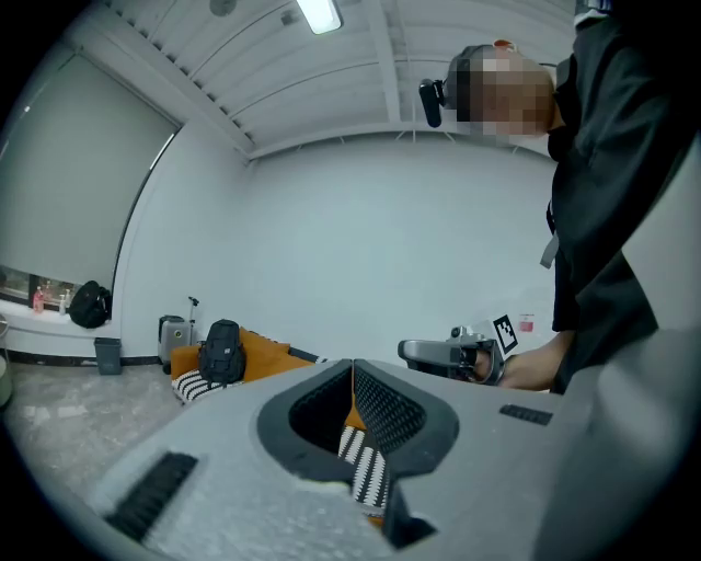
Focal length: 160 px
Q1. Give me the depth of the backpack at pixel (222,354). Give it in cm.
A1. Around 86.1 centimetres.

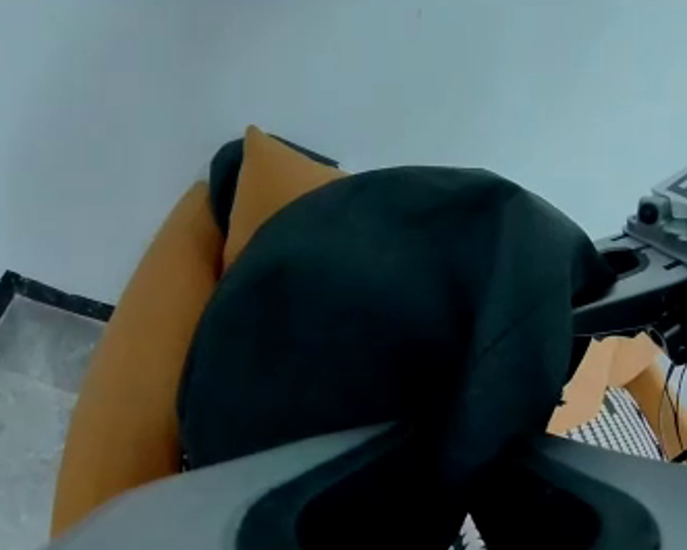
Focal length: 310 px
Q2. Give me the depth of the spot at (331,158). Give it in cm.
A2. Around 55.8 centimetres.

